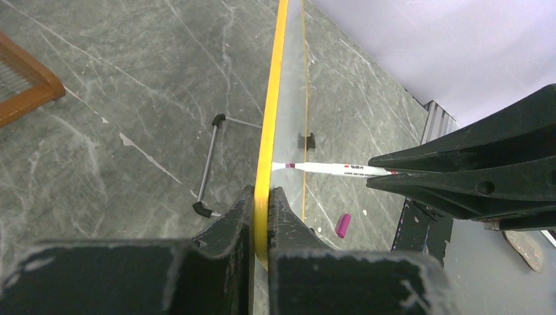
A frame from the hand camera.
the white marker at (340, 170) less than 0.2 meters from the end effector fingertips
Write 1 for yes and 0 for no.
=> 1
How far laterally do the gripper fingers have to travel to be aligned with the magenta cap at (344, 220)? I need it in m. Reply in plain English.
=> With respect to the gripper tips, the lateral displacement of the magenta cap at (344, 220) is 0.114 meters to the right.
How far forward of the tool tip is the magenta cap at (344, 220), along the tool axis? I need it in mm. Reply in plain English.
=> In the pointing direction, the distance still to close between the jaws and the magenta cap at (344, 220) is 133 millimeters.
